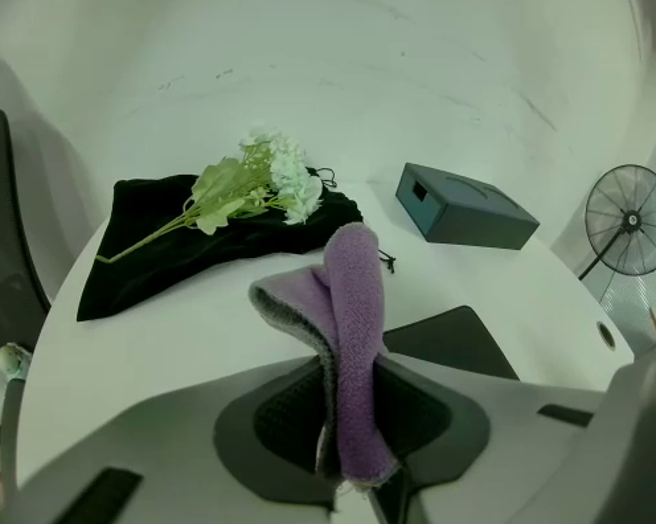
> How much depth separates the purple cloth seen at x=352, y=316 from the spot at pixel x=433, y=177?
7.5 inches
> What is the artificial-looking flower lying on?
The flower is lying on a black drawstring bag on the table.
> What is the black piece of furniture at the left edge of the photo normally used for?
Sitting on
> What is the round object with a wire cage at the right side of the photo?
A fan
